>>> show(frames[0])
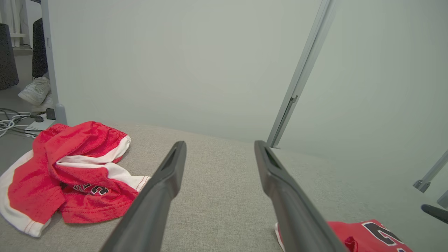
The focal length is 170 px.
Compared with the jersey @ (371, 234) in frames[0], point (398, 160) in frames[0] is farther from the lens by 0.69 m.
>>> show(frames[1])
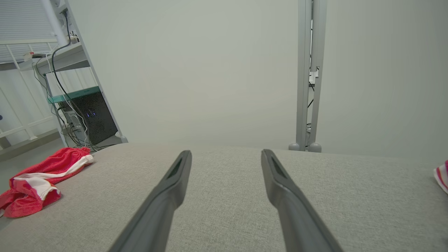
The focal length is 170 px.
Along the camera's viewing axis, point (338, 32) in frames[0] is 0.67 m out.
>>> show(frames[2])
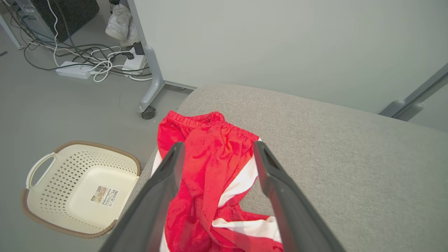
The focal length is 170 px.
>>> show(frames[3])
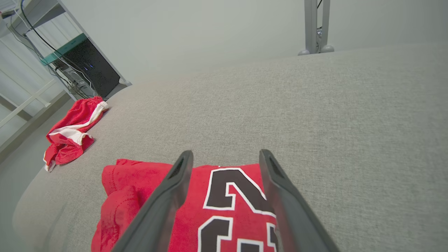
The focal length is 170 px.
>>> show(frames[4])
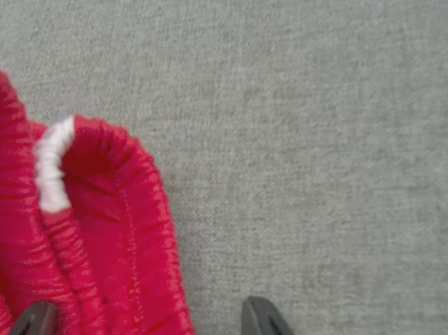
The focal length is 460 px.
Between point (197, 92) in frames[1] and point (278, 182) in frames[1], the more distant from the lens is point (197, 92) in frames[1].
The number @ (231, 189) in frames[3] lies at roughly 0.16 m from the camera.
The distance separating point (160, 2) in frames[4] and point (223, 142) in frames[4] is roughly 0.07 m.
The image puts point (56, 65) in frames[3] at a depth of 1.30 m.
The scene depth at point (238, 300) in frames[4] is 0.10 m.
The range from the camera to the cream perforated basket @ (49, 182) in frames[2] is 0.51 m.
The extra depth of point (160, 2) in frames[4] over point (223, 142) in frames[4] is 0.04 m.
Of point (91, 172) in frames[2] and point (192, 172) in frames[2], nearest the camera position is point (192, 172) in frames[2].
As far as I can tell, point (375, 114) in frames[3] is 0.19 m from the camera.
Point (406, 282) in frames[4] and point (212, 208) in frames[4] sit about 0.04 m from each other.
